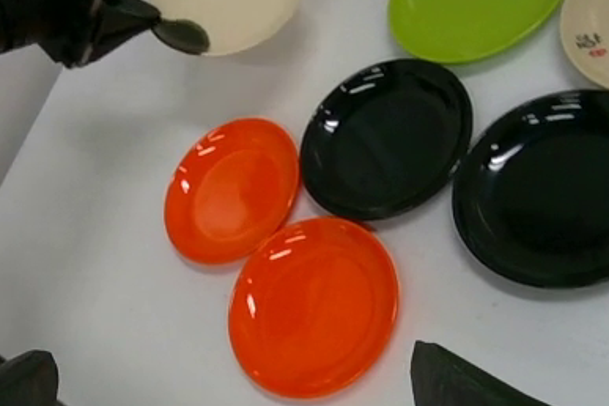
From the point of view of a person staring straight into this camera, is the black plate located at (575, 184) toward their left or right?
left

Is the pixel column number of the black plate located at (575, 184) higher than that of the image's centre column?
yes

